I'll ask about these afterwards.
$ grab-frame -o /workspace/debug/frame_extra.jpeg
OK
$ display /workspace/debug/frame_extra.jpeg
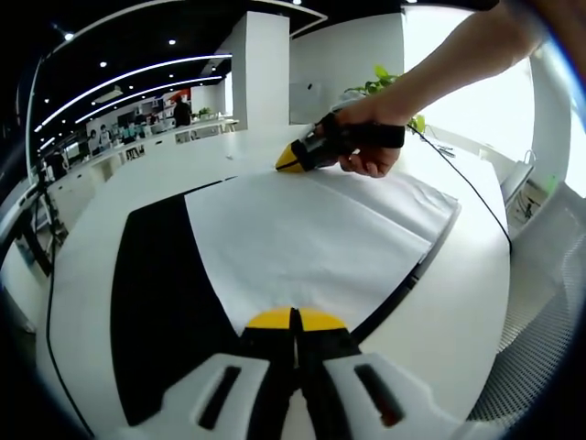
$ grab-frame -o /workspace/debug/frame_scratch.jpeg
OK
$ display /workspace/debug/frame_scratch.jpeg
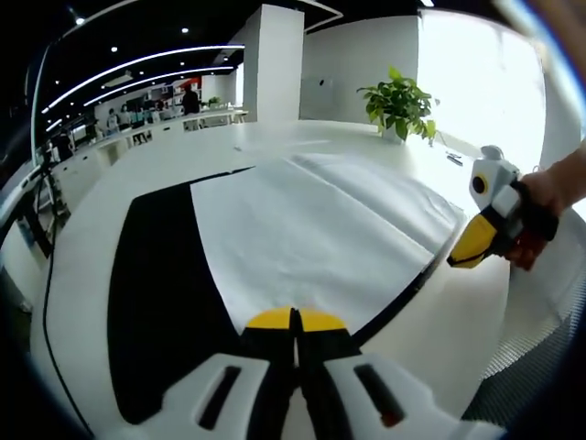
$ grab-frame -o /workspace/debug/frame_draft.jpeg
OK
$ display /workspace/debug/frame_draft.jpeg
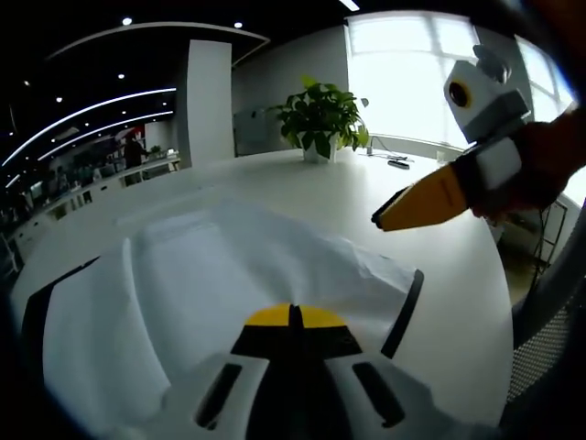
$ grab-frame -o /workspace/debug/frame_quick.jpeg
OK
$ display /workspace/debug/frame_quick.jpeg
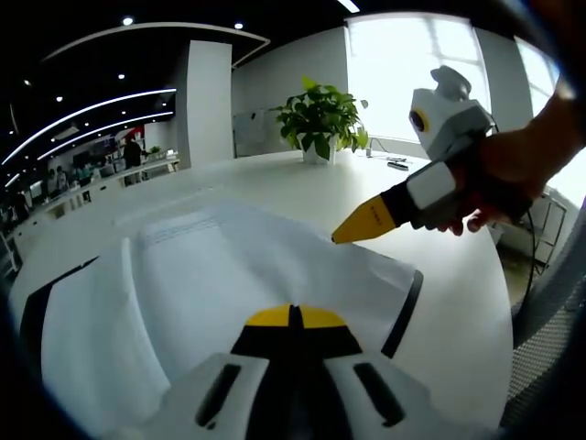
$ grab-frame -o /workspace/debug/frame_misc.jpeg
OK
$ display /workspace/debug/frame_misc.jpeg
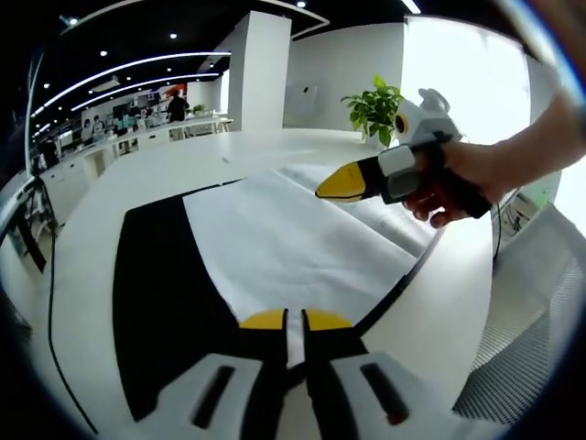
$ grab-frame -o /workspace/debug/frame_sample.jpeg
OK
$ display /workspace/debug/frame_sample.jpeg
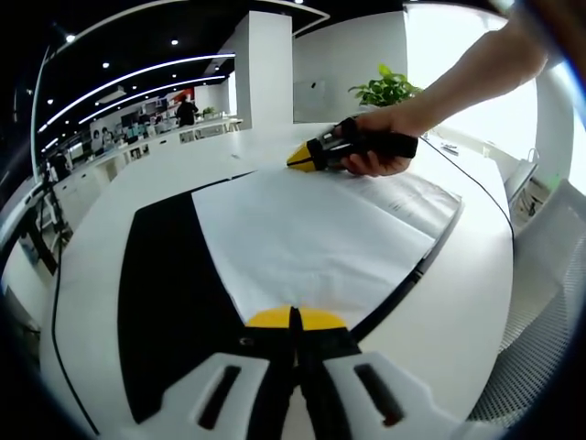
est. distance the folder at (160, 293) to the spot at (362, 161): 29.2 centimeters.
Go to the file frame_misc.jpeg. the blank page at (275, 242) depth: 20.2 centimeters.
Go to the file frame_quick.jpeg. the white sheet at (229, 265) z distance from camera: 16.1 centimeters.
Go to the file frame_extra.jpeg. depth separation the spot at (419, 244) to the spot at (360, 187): 10.1 centimeters.
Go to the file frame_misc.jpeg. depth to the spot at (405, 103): 15.9 centimeters.
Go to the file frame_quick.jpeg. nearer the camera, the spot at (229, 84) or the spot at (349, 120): The spot at (349, 120).
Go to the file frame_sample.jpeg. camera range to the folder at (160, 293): 12.7 centimeters.
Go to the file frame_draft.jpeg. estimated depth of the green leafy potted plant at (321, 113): 61.6 centimeters.
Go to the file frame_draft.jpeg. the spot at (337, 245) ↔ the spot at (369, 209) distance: 14.2 centimeters.
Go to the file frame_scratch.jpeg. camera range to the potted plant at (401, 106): 62.8 centimeters.
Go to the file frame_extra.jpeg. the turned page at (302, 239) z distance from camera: 18.3 centimeters.
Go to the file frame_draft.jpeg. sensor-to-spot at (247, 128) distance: 302.8 centimeters.
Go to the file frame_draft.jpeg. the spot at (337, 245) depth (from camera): 18.1 centimeters.
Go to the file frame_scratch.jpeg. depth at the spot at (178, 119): 183.5 centimeters.
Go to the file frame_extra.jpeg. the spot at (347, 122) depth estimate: 24.9 centimeters.
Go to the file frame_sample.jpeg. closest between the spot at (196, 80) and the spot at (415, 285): The spot at (415, 285).
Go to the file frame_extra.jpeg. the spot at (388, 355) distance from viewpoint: 8.9 centimeters.
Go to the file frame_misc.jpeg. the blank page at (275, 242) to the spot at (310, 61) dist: 387.4 centimeters.
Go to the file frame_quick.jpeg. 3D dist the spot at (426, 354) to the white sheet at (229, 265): 17.0 centimeters.
